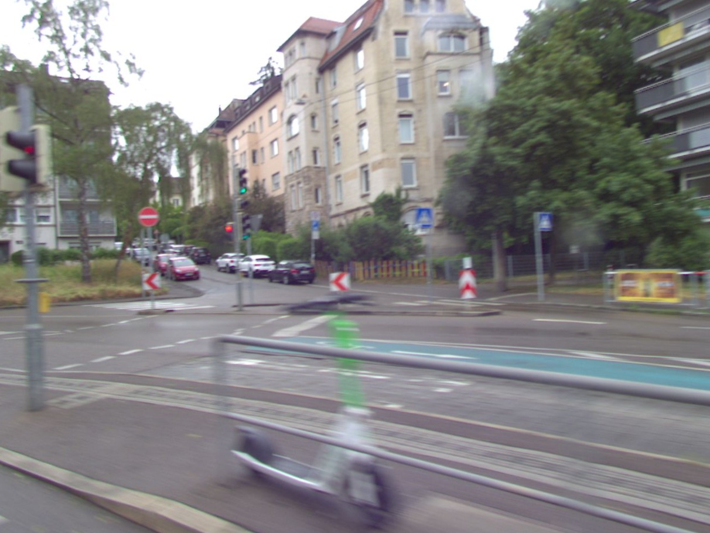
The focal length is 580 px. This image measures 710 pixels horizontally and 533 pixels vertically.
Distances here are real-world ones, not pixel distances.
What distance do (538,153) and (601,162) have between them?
3.04 meters

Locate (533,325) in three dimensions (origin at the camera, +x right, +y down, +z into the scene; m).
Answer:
(4.08, 1.30, 13.55)

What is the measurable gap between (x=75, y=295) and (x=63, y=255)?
17973 mm

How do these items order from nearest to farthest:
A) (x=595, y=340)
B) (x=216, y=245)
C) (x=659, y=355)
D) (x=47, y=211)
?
(x=659, y=355), (x=595, y=340), (x=47, y=211), (x=216, y=245)

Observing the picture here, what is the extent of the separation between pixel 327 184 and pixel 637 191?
3235 centimetres

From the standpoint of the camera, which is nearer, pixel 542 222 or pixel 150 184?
pixel 542 222

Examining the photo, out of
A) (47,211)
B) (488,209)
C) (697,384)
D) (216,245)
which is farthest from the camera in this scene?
(216,245)

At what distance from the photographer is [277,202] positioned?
6037 cm

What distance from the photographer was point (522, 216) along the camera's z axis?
22513 millimetres

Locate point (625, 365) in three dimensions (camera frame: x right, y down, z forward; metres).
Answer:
(3.83, 1.36, 8.46)

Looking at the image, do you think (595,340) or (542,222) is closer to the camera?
(595,340)

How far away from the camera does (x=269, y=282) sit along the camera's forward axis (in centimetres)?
3782

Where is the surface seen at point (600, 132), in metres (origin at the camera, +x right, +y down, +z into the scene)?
(10.74, -5.71, 26.02)

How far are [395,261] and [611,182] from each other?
2241cm

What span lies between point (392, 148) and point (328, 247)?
10.0m

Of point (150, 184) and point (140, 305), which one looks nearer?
point (140, 305)

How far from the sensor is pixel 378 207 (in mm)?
43341

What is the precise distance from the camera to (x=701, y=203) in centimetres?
2275

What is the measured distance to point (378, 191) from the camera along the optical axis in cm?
4377

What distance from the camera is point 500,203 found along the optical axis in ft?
76.1

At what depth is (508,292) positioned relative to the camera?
83.9 ft

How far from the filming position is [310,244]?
42.1 metres

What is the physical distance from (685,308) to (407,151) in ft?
96.5
